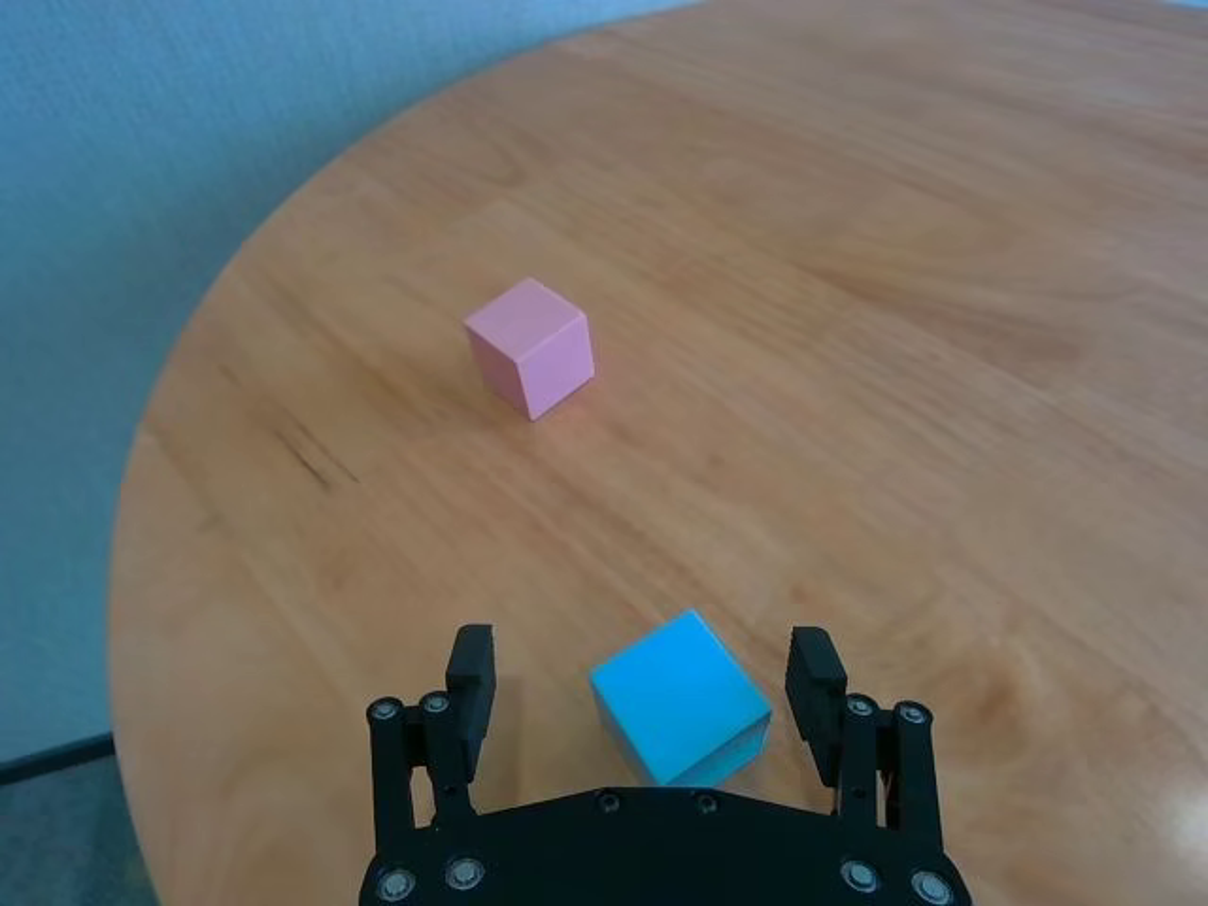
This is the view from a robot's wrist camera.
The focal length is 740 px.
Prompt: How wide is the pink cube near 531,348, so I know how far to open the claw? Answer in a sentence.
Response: The pink cube near 531,348 is roughly 43 millimeters across.

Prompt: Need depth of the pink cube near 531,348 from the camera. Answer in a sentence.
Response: Measured from the camera, the pink cube near 531,348 is 239 millimeters away.

